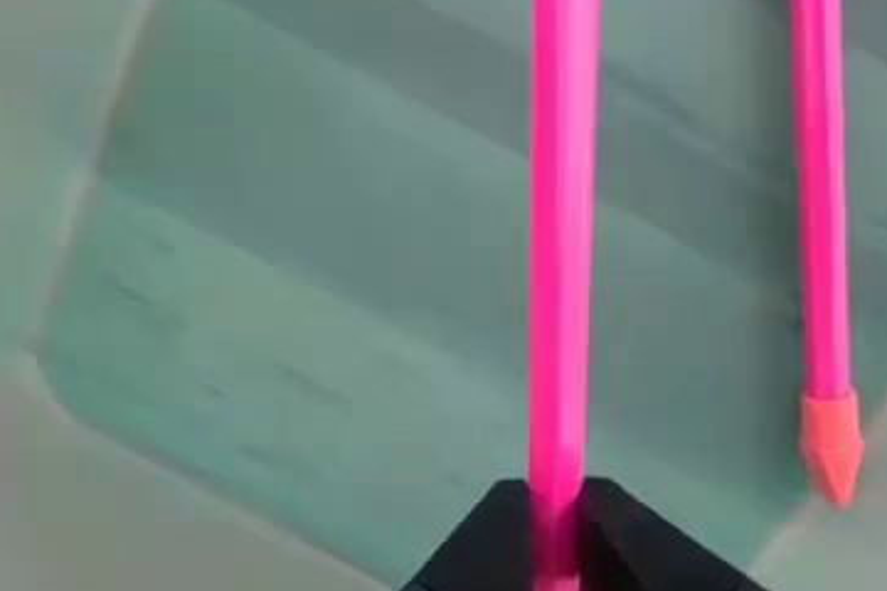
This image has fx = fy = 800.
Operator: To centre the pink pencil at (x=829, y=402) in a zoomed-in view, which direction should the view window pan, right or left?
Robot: right
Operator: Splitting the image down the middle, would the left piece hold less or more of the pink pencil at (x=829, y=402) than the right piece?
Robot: less
